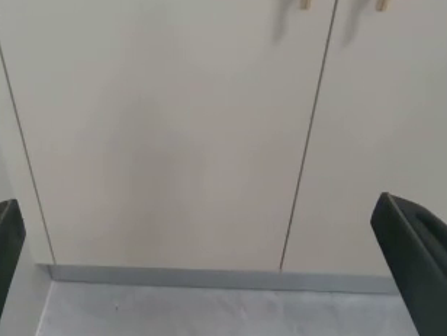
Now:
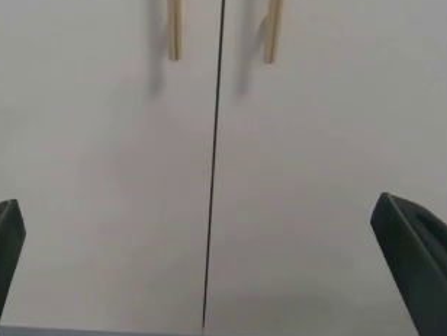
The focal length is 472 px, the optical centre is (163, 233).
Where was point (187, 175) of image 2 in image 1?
[291, 115]
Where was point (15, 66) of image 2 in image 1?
[165, 16]
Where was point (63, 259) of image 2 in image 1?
[169, 196]
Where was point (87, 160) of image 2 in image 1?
[209, 102]
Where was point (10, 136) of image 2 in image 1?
[148, 79]
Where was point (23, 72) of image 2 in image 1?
[171, 22]
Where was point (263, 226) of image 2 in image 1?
[348, 162]
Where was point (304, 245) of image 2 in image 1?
[380, 180]
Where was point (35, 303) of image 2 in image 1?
[136, 240]
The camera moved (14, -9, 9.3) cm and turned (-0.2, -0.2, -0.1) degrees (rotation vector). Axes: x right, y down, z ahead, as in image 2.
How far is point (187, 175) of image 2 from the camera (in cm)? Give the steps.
Match in image 1: (291, 115)
Lens distortion: small
With the camera's turn undone = (291, 115) rotated by (0.2, 0.2, 0.1) degrees = (293, 113)
Shift in x = 293 − 187 = 106 px
Pixels from centre = 293 − 163 = 130 px
Depth = (focal length × move right − pixels from centre × move ahead) / shift = (472 × 14 − 130 × 9.3) / 106 = (6608 − 1209) / 106 = 5399 / 106 = 50.9 cm
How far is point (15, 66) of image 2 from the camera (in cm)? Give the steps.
Match in image 1: (165, 16)
Lens distortion: small
With the camera's turn undone = (165, 16) rotated by (0.2, 0.2, 0.1) degrees = (167, 14)
Shift in x = 167 − 15 = 152 px
Pixels from centre = 167 − 163 = 4 px
Depth = (focal length × move right − pixels from centre × move ahead) / shift = (472 × 14 − 4 × 9.3) / 152 = (6608 − 37.2) / 152 = 6570.8 / 152 = 43.2 cm
